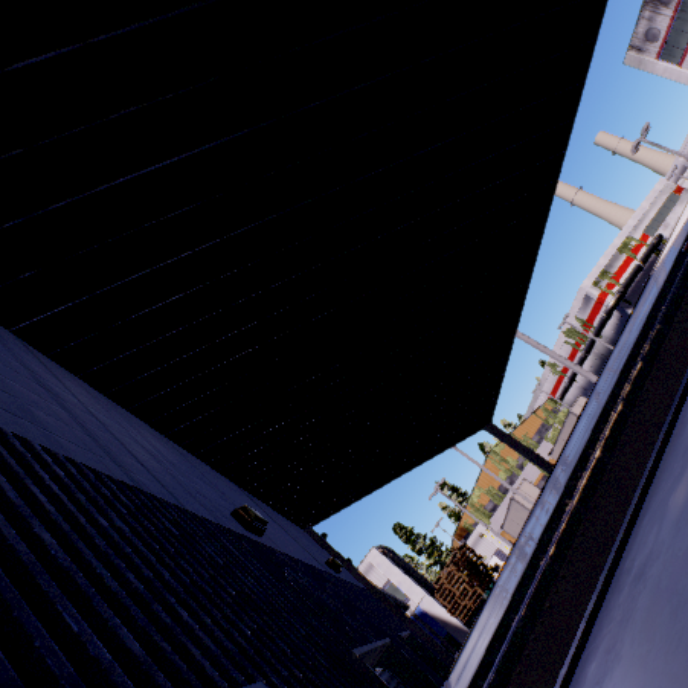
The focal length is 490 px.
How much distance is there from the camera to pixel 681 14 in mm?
32277

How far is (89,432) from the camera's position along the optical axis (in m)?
3.57

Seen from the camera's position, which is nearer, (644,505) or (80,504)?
(644,505)

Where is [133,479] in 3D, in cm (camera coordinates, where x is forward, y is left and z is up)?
(331, 132, -87)

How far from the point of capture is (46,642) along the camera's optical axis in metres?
1.18

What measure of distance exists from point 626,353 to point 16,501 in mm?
5166

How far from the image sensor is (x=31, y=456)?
2220mm

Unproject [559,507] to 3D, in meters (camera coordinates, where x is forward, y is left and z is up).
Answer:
(3.80, -1.77, -1.33)

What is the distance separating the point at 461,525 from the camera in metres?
62.9

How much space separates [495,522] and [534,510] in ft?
205

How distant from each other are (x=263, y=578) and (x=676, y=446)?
3045 millimetres

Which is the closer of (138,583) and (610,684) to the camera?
(610,684)

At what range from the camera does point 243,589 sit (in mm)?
2949

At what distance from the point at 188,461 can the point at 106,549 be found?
510cm

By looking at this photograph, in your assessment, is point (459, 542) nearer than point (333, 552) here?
No

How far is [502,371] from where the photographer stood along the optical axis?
1171cm

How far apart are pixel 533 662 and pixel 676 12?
45.0 metres

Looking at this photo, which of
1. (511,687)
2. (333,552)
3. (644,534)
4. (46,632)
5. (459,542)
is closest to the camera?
(46,632)

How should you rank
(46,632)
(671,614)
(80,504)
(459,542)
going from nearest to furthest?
(671,614)
(46,632)
(80,504)
(459,542)

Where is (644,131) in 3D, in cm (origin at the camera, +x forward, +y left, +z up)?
(3193, -2120, 1489)

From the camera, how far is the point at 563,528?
3.67 metres

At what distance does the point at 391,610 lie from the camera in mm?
12706

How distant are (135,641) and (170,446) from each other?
18.2ft
